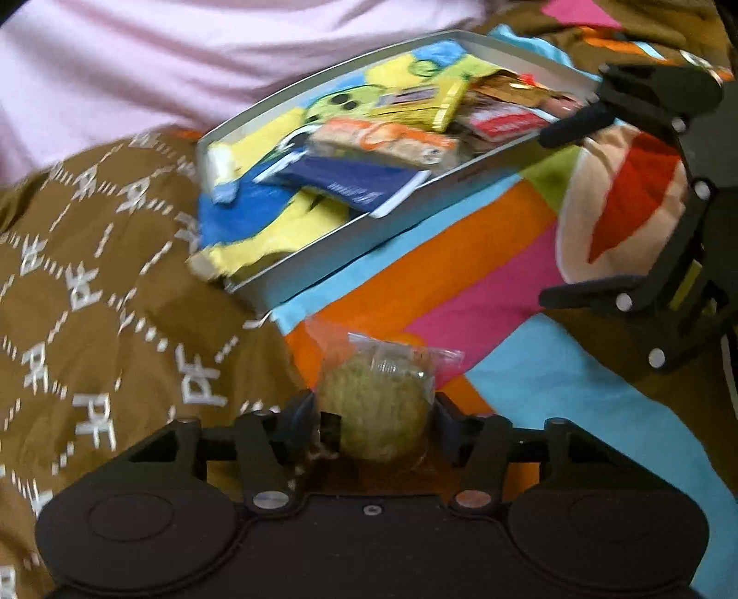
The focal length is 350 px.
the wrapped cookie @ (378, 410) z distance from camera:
126 mm
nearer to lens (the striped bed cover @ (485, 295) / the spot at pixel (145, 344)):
The spot at pixel (145, 344)
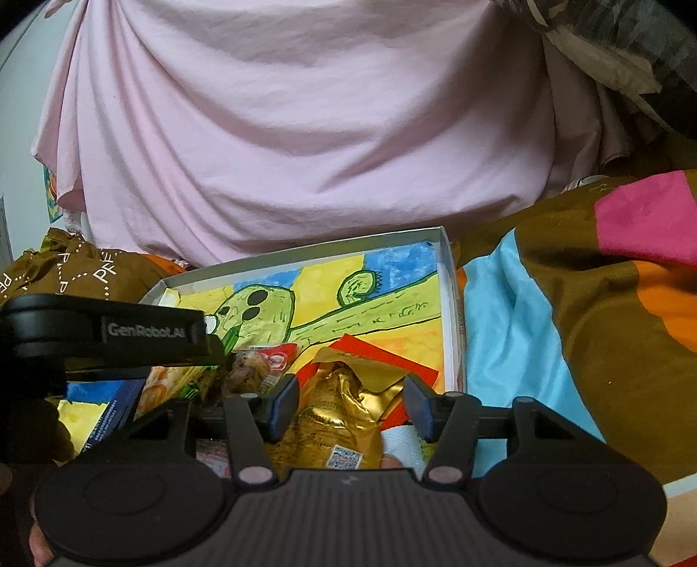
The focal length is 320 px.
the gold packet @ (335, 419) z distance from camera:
155 mm
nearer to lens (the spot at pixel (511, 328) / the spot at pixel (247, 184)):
The spot at pixel (511, 328)
